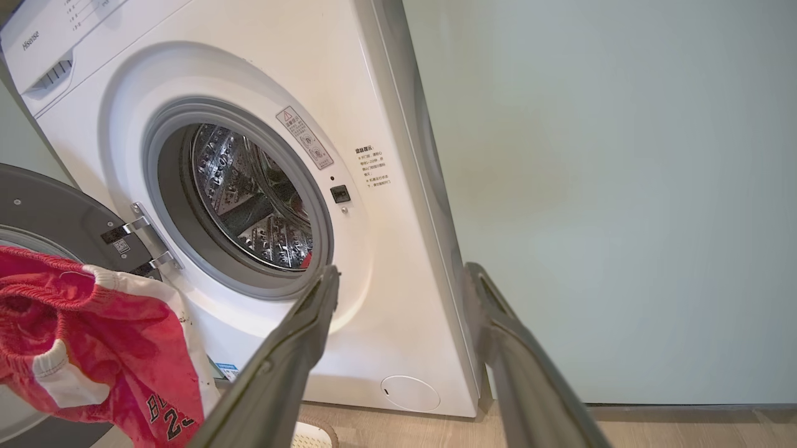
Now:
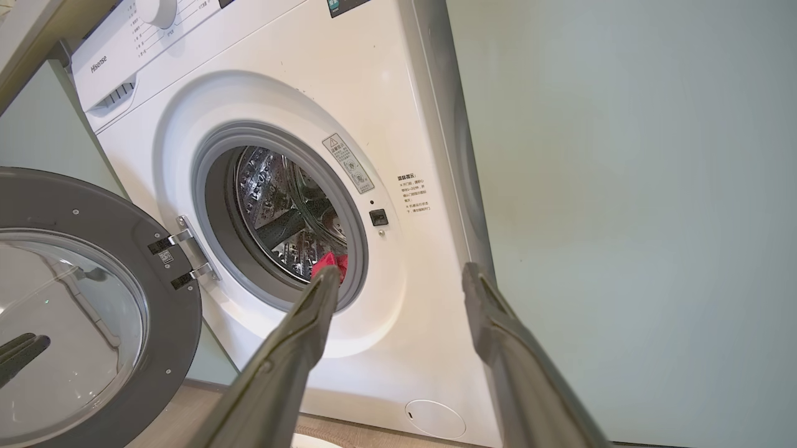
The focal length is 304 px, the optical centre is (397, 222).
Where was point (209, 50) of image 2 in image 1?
[148, 20]
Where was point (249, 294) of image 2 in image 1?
[215, 282]
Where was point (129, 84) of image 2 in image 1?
[67, 62]
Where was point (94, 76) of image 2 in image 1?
[28, 54]
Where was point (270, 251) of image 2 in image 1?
[236, 237]
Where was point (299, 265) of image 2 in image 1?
[268, 250]
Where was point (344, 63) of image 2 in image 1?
[292, 29]
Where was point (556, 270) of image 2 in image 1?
[517, 239]
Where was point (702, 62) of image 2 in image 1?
[653, 22]
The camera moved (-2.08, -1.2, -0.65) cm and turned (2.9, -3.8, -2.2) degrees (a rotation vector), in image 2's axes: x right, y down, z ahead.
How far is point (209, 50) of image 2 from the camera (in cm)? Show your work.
Match in image 1: (148, 20)
Lens distortion: too large to triangulate
Depth by eye ≈ 36.7 cm
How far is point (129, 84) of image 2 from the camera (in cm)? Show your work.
Match in image 1: (67, 62)
Lens distortion: too large to triangulate
Depth by eye ≈ 43.6 cm
